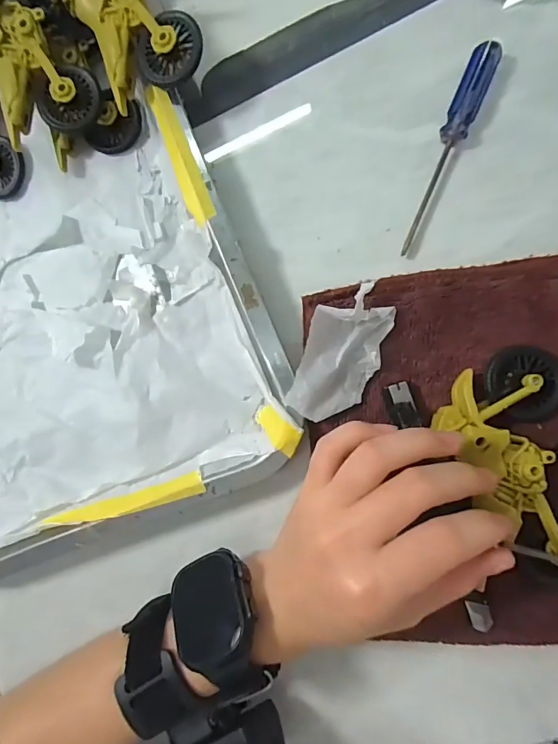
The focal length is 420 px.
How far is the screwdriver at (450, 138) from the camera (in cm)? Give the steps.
Opposite edges: (493, 40), (401, 255)
True size across the line of sight: about 13.1 cm
Apparent size = sqrt((493 - 401)^2 + (255 - 40)^2) = 234 px
Depth = focal length * true size / apparent size = 420 * 13.1 / 234 = 23.5 cm
